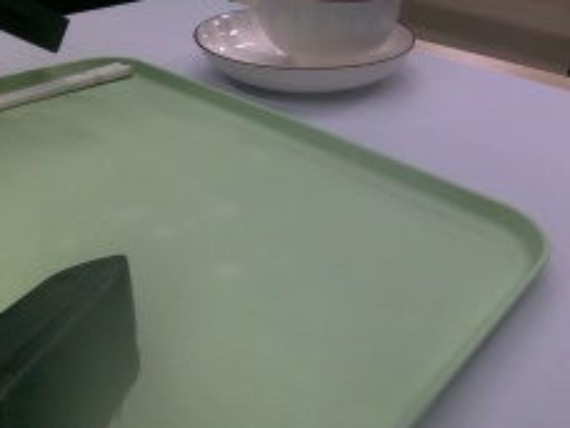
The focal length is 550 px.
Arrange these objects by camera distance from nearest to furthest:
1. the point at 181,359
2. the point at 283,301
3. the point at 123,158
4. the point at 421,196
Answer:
the point at 181,359 < the point at 283,301 < the point at 421,196 < the point at 123,158

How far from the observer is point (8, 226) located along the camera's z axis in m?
0.28

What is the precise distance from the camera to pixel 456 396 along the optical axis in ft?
0.61

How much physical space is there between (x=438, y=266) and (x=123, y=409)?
0.465 feet

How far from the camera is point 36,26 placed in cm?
34.5

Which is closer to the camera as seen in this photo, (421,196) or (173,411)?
(173,411)

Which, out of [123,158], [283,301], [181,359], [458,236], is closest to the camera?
[181,359]

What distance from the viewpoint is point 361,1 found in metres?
0.38

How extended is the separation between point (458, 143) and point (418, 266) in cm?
14.0

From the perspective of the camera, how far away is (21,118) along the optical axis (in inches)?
14.94

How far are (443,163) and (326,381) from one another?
18.3 cm

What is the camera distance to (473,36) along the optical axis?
155.7cm

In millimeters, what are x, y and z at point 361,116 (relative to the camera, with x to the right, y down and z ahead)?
(55, -69, 386)

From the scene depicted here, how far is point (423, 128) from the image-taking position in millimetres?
370

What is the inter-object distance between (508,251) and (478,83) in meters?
0.23

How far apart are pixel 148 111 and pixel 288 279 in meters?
0.20

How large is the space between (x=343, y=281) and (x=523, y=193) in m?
0.13

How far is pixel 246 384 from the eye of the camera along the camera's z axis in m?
0.19

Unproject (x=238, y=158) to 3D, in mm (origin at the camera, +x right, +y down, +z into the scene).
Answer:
(-26, -32, 327)

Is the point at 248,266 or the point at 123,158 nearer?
the point at 248,266

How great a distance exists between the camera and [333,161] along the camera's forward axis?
12.61 inches

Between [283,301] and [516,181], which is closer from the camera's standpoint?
[283,301]

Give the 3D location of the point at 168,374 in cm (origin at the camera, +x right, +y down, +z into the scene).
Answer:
(-4.1, 5.8, 19.7)
